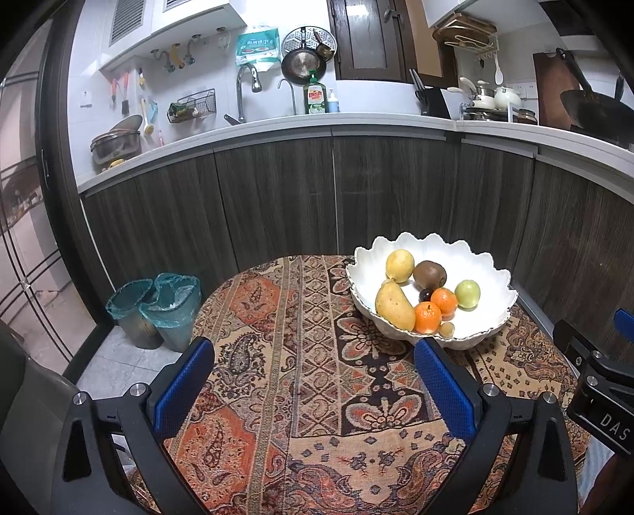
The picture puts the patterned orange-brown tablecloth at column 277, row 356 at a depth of 32 centimetres.
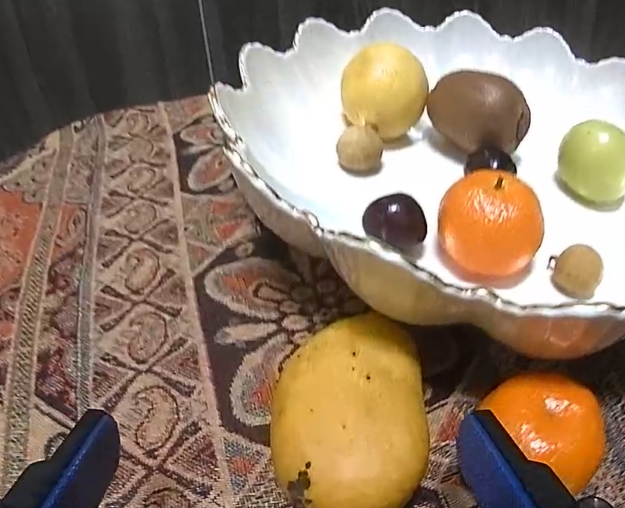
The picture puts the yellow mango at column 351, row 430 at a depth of 12 centimetres.
